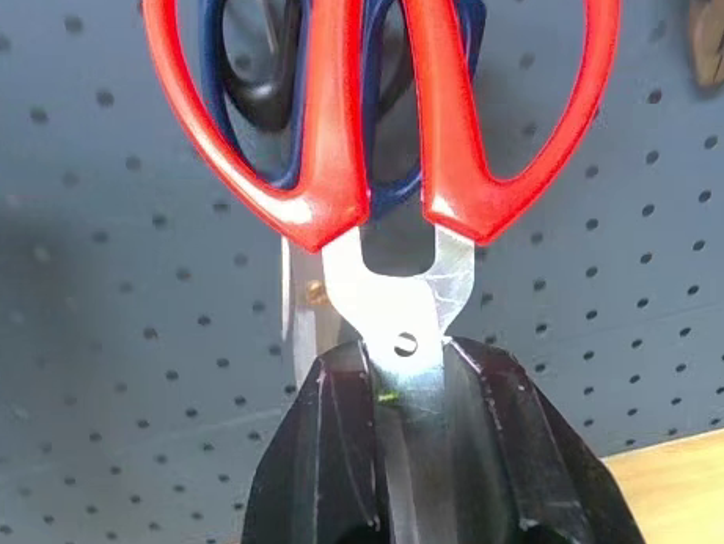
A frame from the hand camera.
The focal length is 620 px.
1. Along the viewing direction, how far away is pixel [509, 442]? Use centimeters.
7.3 cm
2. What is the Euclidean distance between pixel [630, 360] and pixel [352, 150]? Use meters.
0.253 m
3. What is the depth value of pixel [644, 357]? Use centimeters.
30.5 cm
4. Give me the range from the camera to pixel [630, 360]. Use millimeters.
306 mm
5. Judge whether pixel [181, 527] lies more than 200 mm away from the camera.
yes
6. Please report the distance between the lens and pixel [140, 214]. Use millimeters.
238 mm
